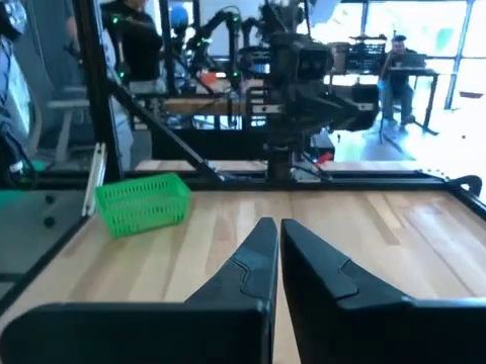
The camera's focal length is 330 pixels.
Width of the green tray please.
Answer:
~14.6 centimetres
The green tray is how far from the camera?
Answer:
~55.3 centimetres
